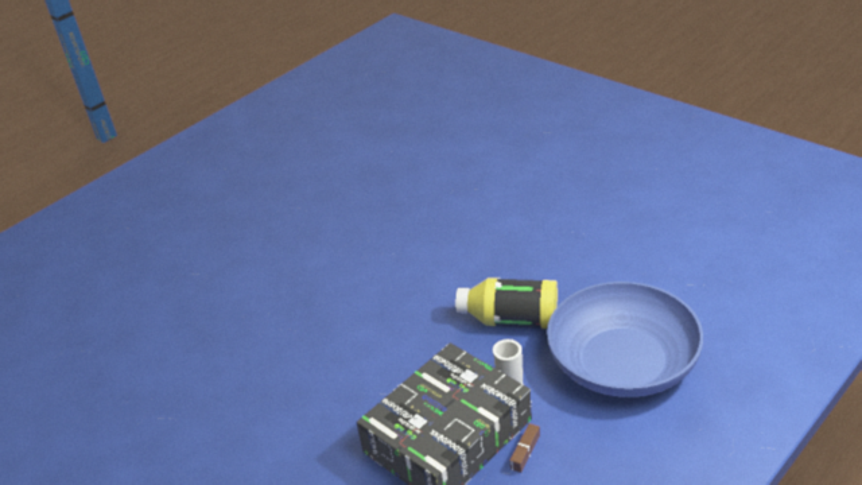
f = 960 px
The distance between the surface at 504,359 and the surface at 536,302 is 10.3 cm.
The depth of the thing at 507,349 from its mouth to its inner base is 5.0 cm.
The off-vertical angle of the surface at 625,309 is 52 degrees.
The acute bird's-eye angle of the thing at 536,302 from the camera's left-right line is 10 degrees.
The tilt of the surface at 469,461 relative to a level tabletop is 90 degrees.
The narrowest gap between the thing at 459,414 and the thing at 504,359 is 1.1 cm.
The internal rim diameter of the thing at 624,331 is 16.5 cm.
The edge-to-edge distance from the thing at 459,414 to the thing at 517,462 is 0.9 cm.
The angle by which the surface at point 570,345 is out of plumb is 58 degrees.
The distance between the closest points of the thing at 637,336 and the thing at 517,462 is 6.6 cm.
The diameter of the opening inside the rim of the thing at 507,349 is 2.6 cm.
